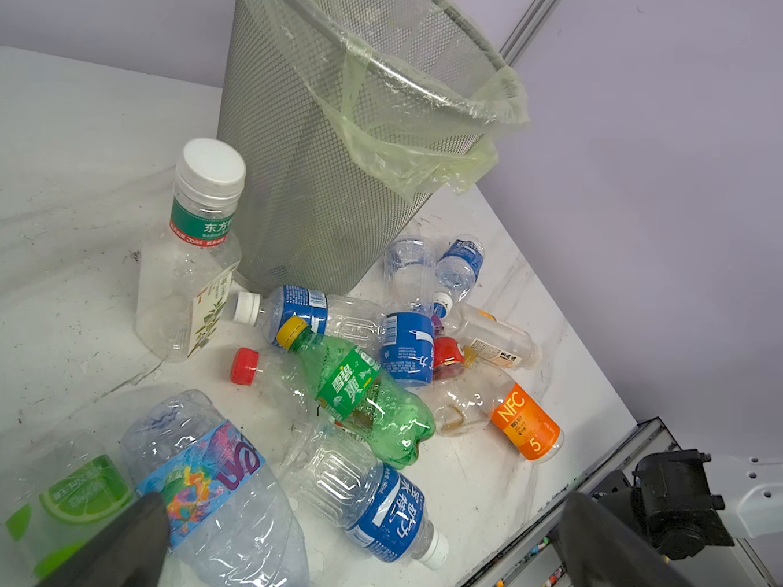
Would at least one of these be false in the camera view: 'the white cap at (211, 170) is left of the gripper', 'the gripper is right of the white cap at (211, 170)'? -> No
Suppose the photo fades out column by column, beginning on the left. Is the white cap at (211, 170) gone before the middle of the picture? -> Yes
